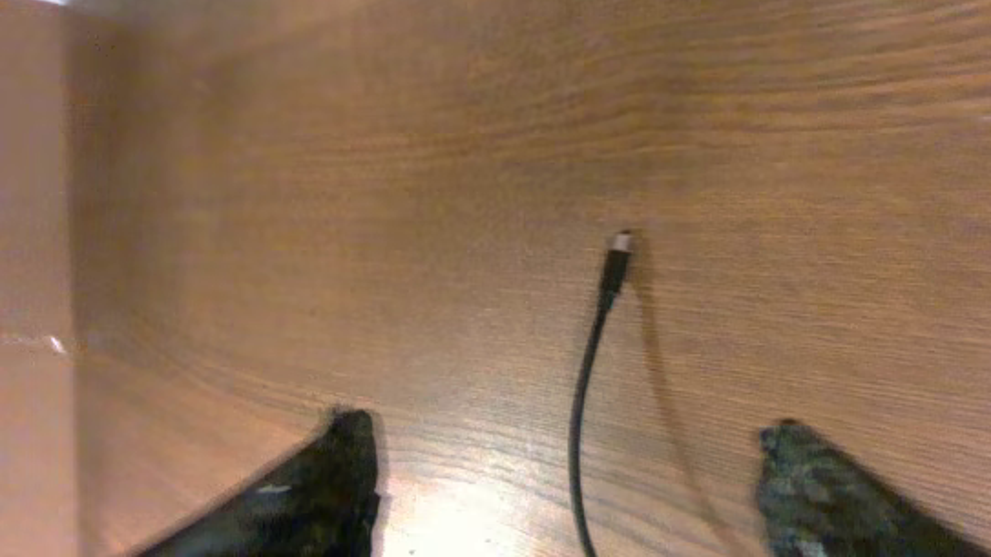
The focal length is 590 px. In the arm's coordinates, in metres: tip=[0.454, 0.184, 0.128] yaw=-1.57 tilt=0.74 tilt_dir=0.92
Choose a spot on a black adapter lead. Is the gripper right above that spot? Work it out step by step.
Black adapter lead: at (623, 240)
Where the gripper would land: (812, 326)
Error right in the image ~ -0.077 m
Error up in the image ~ 0.028 m
Image right, in the arm's axes = (cos(yaw), sin(yaw)) = (cos(-1.57), sin(-1.57)) = (0.001, -1.000)
Image up, in the arm's axes = (-sin(yaw), cos(yaw)) = (1.000, 0.001)
Move = error right * image right + error up * image up = -0.077 * (0.001, -1.000) + 0.028 * (1.000, 0.001) = (0.028, 0.077) m
Target = tip + move = (0.454, 0.184) + (0.028, 0.077) = (0.482, 0.261) m
Distance to move = sqrt(0.028**2 + 0.077**2) = 0.082 m
Lined up (within 0.02 m)? 0.082 >= 0.02, so no
